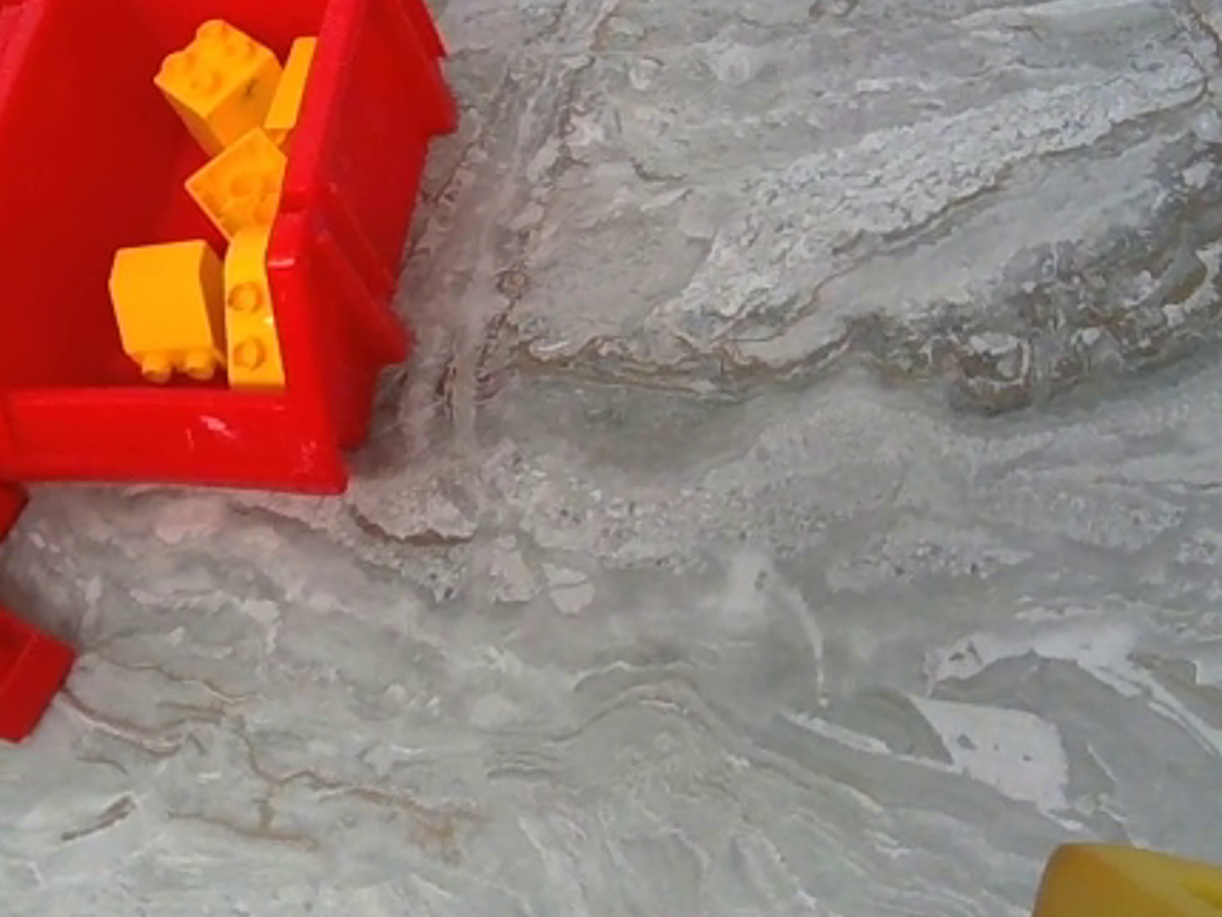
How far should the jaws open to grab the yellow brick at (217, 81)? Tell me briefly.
The physical width of the yellow brick at (217, 81) comes out to 3.6 centimeters.

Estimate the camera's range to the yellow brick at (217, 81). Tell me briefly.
Looking through the camera, the yellow brick at (217, 81) is about 36.1 centimeters away.

